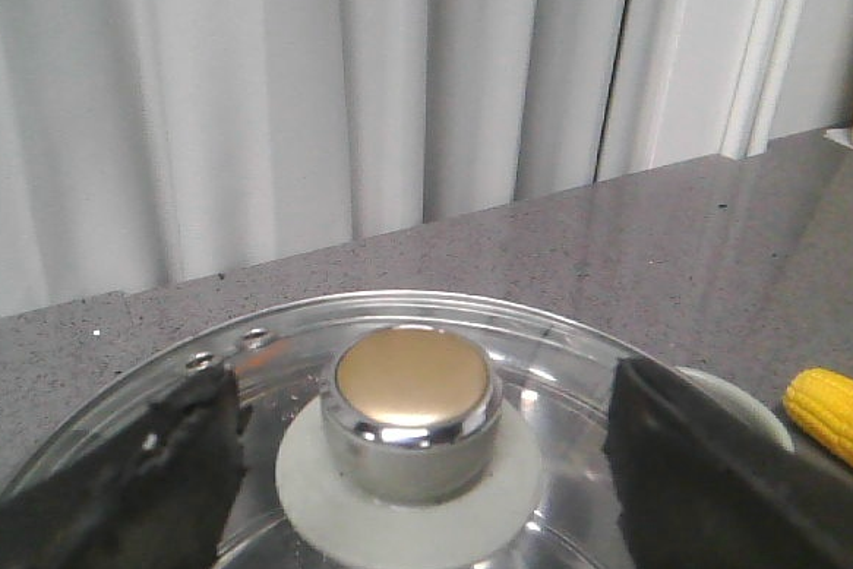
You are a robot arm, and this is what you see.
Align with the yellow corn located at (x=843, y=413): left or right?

Right

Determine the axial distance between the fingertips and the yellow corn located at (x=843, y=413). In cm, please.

25.1 cm

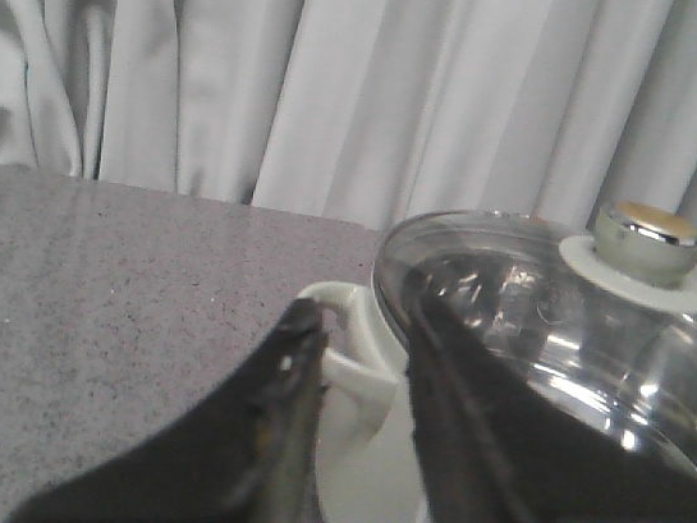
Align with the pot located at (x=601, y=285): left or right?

Right

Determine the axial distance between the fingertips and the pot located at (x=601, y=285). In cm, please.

14.2 cm

